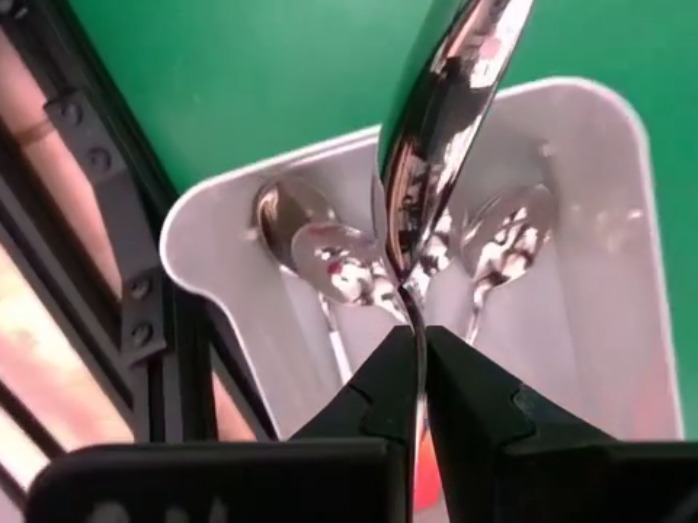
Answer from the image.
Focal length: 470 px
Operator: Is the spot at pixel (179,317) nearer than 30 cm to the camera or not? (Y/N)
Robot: Y
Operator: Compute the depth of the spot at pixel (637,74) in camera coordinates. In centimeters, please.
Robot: 19.4 cm
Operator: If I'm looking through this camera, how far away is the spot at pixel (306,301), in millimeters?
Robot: 231 mm
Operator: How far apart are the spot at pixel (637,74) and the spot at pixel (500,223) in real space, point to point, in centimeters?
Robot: 8.8 cm
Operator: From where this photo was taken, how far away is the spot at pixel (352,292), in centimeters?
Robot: 20.3 cm
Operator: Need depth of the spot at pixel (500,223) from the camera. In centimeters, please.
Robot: 19.3 cm
